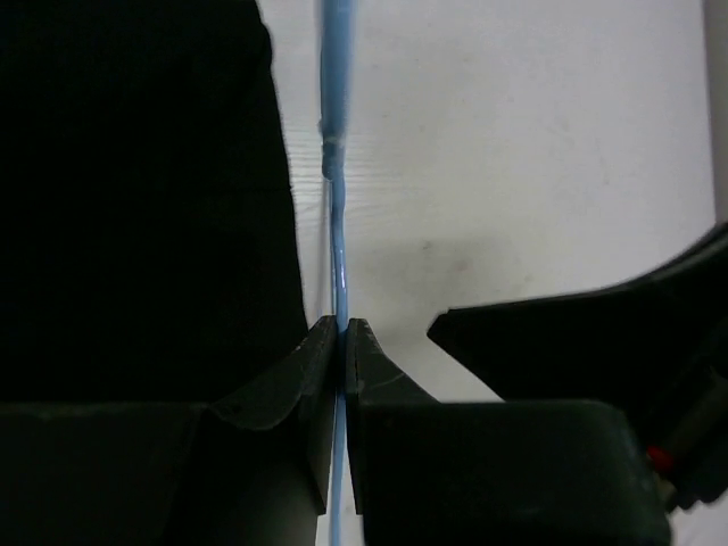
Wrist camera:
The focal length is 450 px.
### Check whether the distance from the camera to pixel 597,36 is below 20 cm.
no

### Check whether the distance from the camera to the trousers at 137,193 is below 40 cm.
yes

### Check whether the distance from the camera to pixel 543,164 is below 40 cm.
yes

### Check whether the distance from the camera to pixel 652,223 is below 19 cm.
no

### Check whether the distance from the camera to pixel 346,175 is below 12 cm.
no

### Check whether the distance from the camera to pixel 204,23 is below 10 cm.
no

